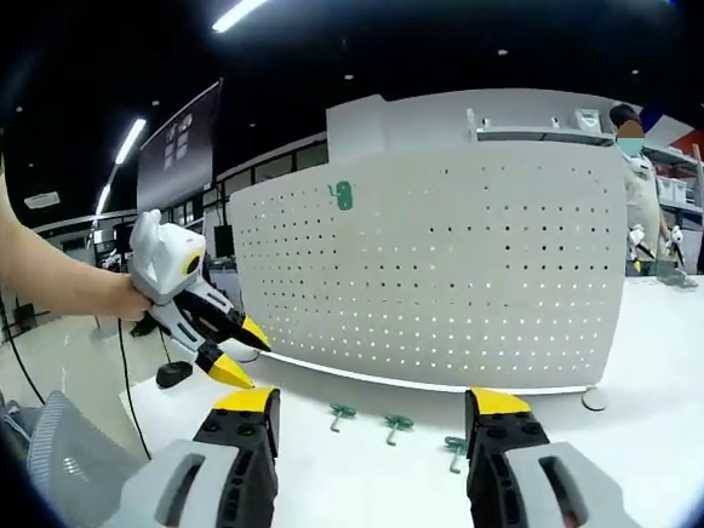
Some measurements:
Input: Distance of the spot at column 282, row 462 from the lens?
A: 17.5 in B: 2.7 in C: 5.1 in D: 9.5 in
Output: D
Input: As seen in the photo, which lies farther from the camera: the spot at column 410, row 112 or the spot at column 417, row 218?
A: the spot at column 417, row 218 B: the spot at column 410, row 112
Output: B
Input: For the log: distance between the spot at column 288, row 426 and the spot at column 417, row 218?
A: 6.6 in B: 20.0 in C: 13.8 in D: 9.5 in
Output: C
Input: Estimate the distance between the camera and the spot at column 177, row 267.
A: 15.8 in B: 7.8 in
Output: B
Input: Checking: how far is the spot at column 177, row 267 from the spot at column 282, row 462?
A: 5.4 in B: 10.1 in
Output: B
